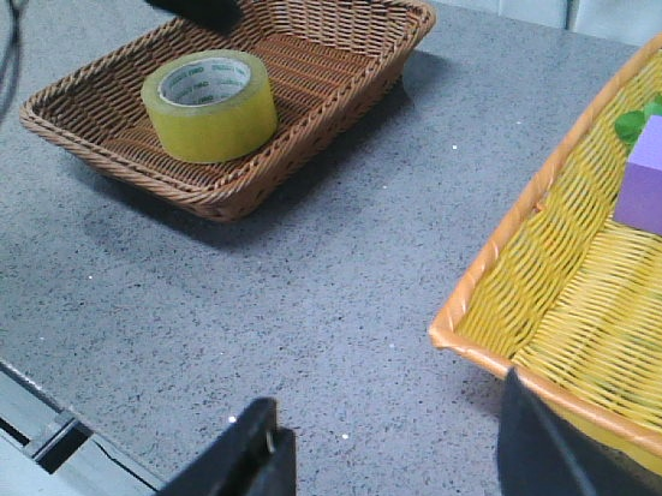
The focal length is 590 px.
Given that the yellow basket @ (633, 329) won't move, must the tape go left or right to reach it? Answer: Right
Is the tape skinnier than 5 centimeters? Answer: No
Looking at the frame, which way is the yellow basket @ (633, 329) from the tape, up or down? Answer: Down
